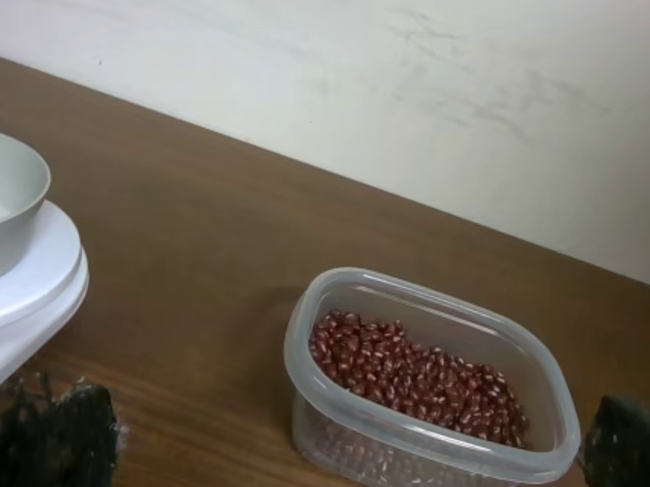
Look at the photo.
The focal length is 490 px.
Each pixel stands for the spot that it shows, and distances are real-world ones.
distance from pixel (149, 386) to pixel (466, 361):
19 cm
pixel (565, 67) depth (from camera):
52 cm
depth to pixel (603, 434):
9 cm
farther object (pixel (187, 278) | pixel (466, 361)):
Pixel (187, 278)
